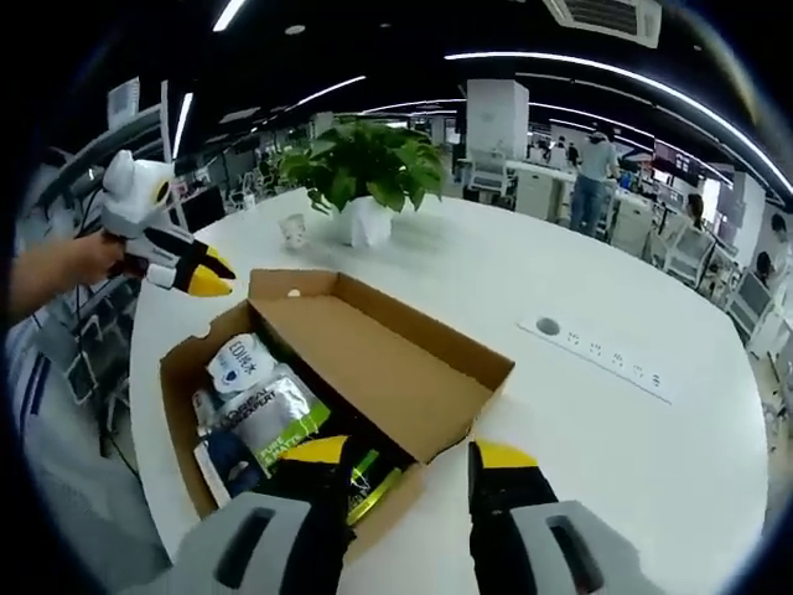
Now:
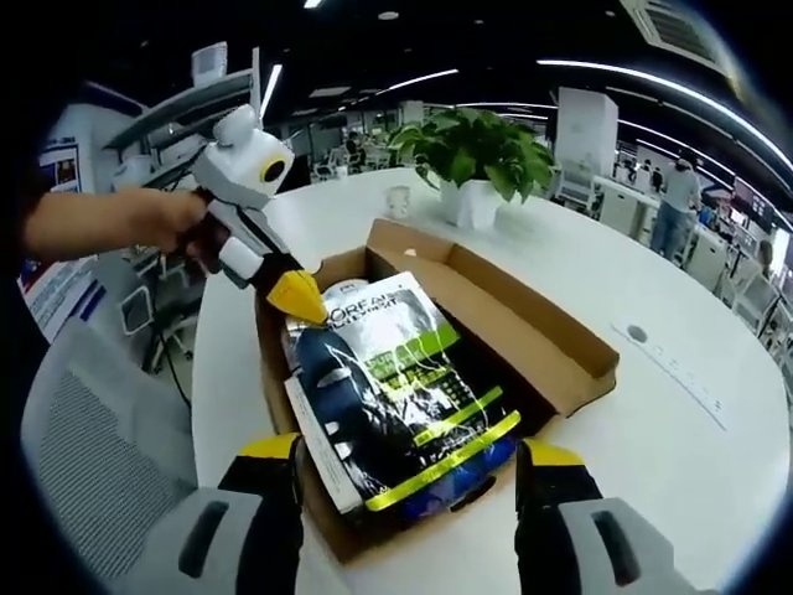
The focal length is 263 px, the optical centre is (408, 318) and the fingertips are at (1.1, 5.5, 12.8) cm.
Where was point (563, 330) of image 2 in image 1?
[452, 347]
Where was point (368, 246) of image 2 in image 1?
[249, 299]
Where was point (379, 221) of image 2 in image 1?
[257, 271]
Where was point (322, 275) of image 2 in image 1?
[212, 339]
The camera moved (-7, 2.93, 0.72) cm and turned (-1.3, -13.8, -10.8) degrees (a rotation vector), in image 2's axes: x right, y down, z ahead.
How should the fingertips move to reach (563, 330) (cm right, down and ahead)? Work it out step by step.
Same point in image 1: (452, 347)
Lens distortion: too large to triangulate
Depth by eye ≈ 27.3 cm
Right of the camera ≈ 18.3 cm
Down from the camera ≈ 1.4 cm
From the fingertips = (right, down, depth) - fingertips = (18.3, 1.4, 27.3) - (1.1, 5.5, 12.8) = (17.2, -4.1, 14.5) cm
Between the fingers? no
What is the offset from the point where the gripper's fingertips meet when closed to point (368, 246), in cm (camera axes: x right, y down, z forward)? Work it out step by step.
Same point in image 1: (249, 299)
Lens distortion: too large to triangulate
Depth by eye ≈ 32.6 cm
Right of the camera ≈ -5.2 cm
Down from the camera ≈ -9.4 cm
From the fingertips = (right, down, depth) - fingertips = (-5.2, -9.4, 32.6) - (1.1, 5.5, 12.8) = (-6.3, -14.9, 19.8) cm
Between the fingers? no
